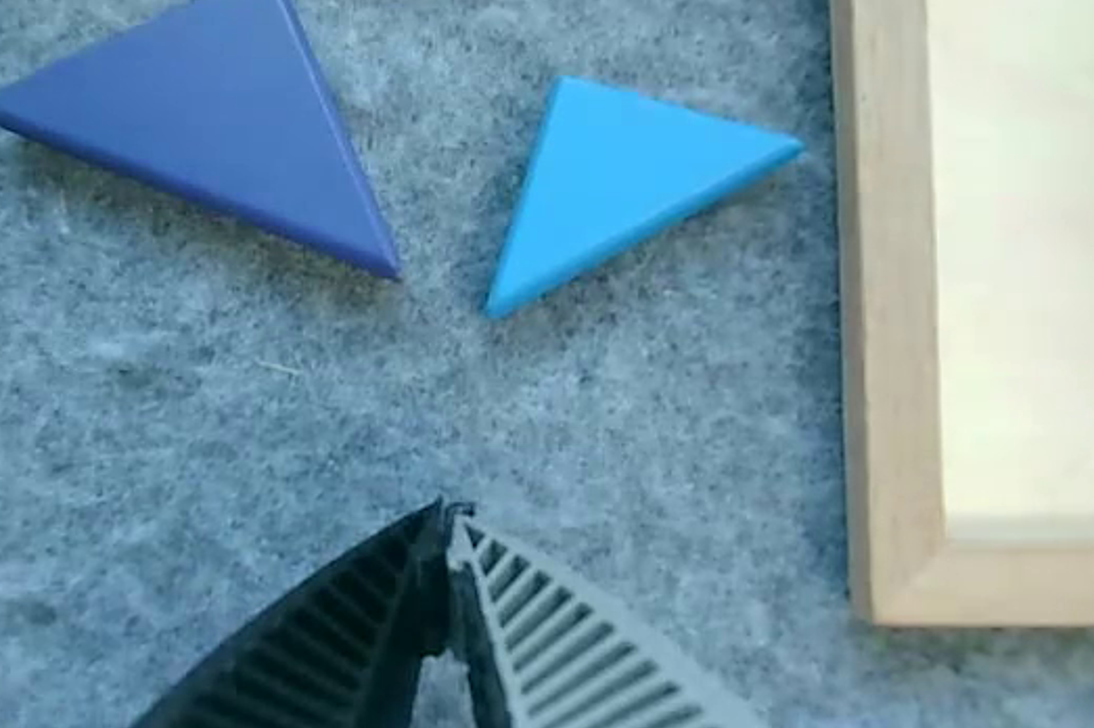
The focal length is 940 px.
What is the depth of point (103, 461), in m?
0.137
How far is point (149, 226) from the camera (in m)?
0.140
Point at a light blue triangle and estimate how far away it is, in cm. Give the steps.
Pixel: (624, 174)
Endpoints: (564, 76), (647, 234)
Size in the image = √((647 - 564)² + (234 - 76)²) = 178 px
Actual size ≈ 2.4 cm
Distance = focal length × actual size / size in the image = 940 × 2.4 / 178 = 12.7 cm
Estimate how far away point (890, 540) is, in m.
0.122
